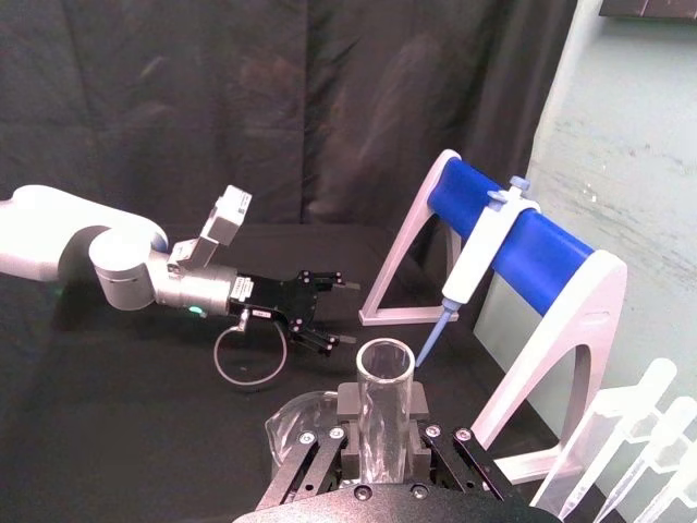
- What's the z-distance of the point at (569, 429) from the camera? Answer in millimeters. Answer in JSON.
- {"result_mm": 451}
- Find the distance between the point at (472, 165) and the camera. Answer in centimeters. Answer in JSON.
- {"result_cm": 91.2}
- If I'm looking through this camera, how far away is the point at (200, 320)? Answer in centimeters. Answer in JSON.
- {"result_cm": 61.4}
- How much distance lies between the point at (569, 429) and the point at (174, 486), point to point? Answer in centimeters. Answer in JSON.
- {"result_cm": 40.4}
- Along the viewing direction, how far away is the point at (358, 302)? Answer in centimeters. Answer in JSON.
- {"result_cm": 71.2}
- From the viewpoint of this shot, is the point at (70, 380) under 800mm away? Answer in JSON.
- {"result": true}
